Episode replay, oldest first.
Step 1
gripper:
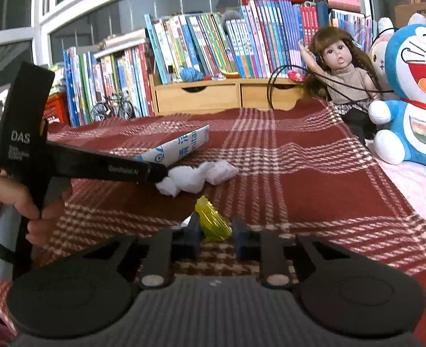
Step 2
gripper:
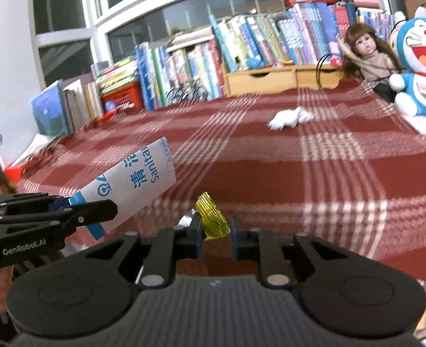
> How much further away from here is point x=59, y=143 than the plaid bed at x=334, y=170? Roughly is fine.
353 mm
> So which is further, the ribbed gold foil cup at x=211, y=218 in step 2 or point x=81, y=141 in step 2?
point x=81, y=141 in step 2
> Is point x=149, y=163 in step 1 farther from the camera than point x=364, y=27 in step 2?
no
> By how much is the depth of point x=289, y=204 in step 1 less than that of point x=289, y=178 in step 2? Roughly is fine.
30 mm
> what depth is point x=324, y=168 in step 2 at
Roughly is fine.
231 mm
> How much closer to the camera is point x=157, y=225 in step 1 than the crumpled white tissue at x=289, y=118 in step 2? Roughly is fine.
163 mm
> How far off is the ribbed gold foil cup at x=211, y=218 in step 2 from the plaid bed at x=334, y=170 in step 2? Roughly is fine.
166 mm
